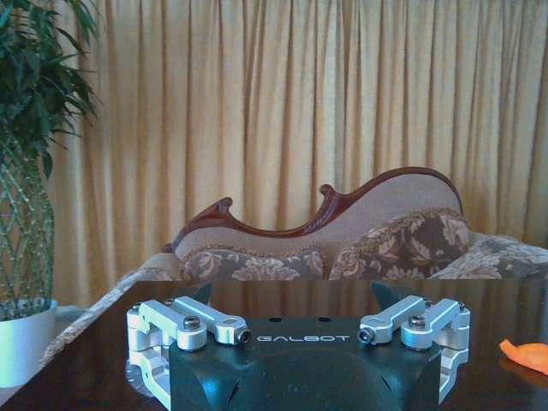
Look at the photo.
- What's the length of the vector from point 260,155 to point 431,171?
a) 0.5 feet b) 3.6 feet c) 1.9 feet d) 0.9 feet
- b) 3.6 feet
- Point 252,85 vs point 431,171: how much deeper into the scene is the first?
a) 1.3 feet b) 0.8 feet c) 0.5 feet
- a) 1.3 feet
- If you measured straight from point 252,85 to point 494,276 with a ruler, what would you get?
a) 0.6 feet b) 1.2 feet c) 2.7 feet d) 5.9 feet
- d) 5.9 feet
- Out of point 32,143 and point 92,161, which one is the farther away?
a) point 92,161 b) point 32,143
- a) point 92,161
